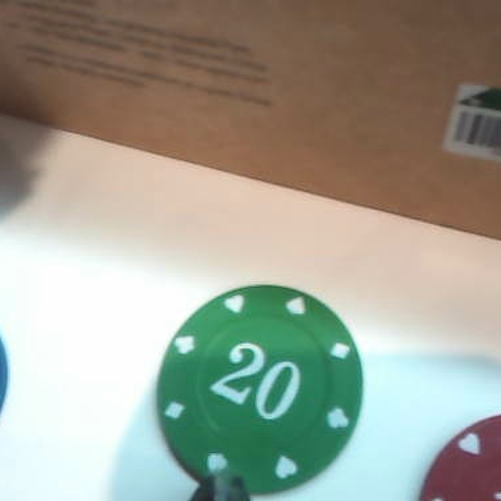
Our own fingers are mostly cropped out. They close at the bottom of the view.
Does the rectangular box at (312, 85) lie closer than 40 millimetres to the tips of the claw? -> no
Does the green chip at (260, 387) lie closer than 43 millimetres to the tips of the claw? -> yes
